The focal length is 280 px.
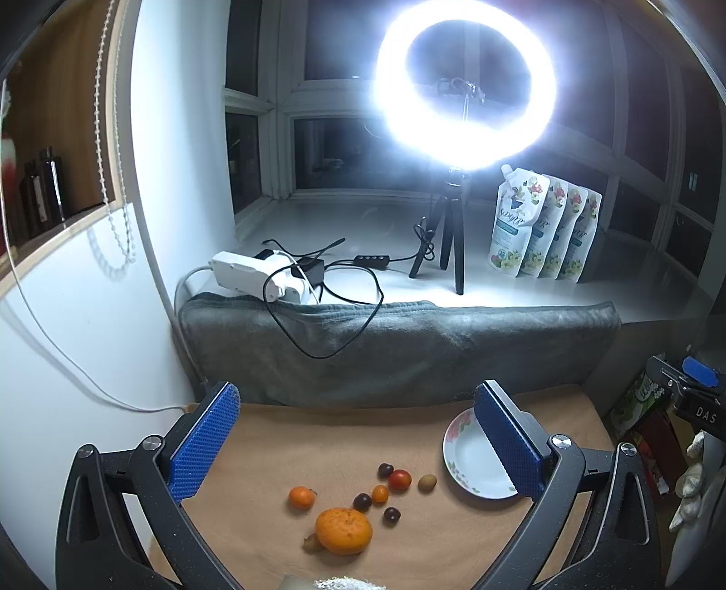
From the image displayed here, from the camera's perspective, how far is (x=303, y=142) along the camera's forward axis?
924mm

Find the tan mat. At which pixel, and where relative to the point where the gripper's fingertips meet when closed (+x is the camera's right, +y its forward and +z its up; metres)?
[282, 454], offset (-0.121, 0.260, -0.212)

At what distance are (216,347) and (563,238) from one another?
700mm

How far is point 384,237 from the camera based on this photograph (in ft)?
2.197

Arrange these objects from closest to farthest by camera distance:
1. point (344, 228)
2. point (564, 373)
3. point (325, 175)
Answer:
point (564, 373) < point (344, 228) < point (325, 175)

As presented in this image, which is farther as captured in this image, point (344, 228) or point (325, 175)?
point (325, 175)

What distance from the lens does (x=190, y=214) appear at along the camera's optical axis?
411 mm

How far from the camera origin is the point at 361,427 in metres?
0.440

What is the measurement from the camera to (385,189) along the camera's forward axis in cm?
102.4

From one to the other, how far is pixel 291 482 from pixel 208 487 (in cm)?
13.7

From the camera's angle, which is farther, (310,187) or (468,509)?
(310,187)

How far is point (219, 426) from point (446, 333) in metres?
0.340

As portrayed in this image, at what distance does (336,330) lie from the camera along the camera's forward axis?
0.376m

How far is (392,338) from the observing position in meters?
0.385

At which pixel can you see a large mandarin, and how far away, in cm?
[344,530], 25.4 cm

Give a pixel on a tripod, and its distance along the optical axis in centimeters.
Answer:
[454, 236], 42.8 centimeters

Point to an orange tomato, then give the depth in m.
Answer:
[380, 494], 0.328 m

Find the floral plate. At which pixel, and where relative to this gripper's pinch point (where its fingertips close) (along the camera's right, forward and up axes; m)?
(472, 472), offset (0.181, 0.222, -0.234)

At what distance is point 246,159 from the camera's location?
846 mm

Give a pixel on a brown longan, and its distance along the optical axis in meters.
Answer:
(427, 482), 0.340 meters

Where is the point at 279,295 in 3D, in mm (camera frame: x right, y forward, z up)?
(-105, 368, 8)

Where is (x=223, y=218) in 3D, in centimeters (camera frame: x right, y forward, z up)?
(-29.3, 54.4, 18.2)

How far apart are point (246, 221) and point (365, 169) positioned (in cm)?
52.0
